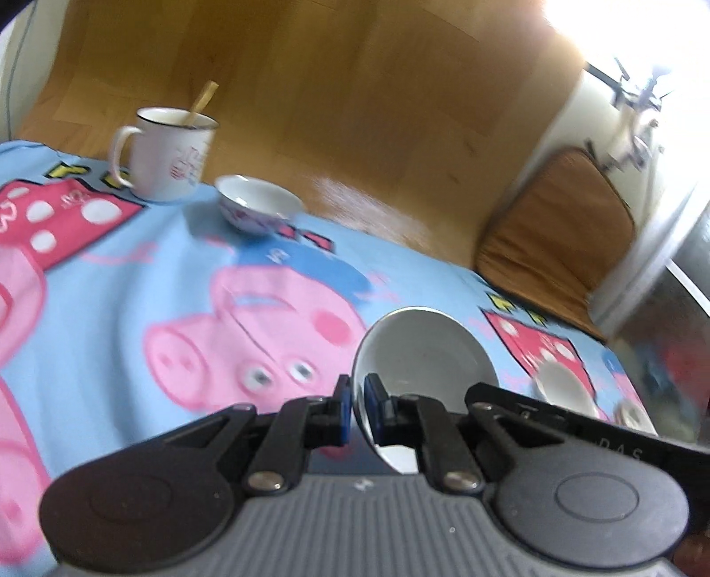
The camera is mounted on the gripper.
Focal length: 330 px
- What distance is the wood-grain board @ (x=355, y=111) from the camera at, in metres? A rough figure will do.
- 0.37 metres
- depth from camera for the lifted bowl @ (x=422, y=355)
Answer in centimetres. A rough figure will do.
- 17 centimetres
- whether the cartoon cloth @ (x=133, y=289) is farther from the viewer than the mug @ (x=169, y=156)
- no
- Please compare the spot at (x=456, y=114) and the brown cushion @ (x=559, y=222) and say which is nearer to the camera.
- the spot at (x=456, y=114)
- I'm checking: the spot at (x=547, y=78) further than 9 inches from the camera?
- yes
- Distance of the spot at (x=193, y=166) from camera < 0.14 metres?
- no
